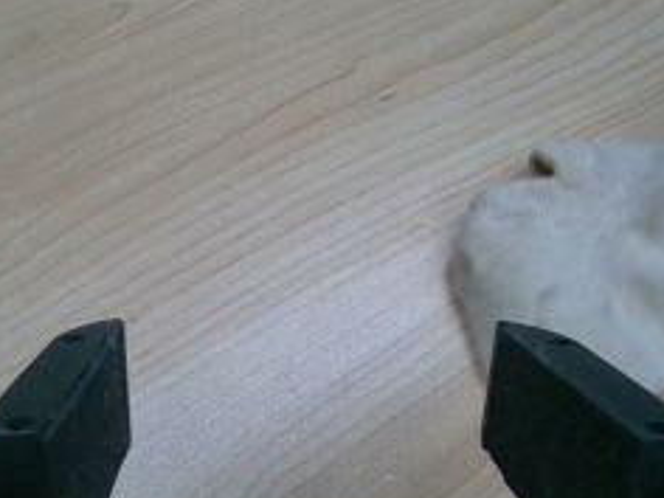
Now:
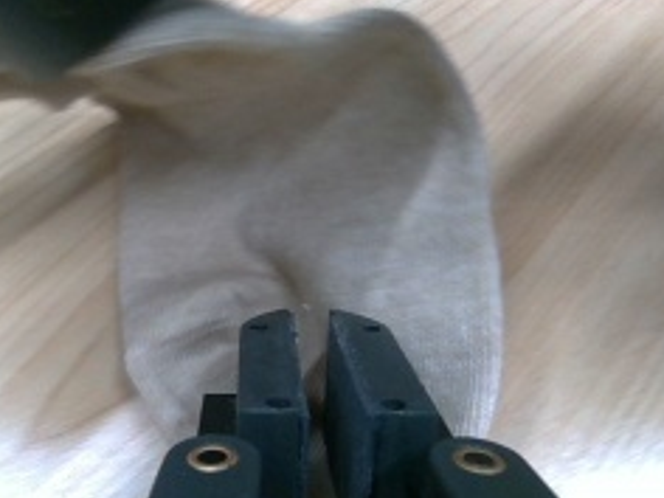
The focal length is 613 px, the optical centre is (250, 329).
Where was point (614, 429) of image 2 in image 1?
out of view
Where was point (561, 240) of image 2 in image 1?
out of view
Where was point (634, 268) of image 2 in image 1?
out of view
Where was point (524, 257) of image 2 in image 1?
out of view
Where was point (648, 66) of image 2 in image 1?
out of view
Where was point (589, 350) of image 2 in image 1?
out of view
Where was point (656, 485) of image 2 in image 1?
out of view
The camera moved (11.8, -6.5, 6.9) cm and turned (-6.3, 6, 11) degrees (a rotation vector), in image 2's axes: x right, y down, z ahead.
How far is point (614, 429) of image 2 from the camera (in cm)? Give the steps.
Same point in image 1: out of view, so can't triangulate
Depth by eye: about 11.4 cm
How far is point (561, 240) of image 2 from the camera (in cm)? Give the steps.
Same point in image 1: out of view, so can't triangulate
Depth by eye: about 13.3 cm
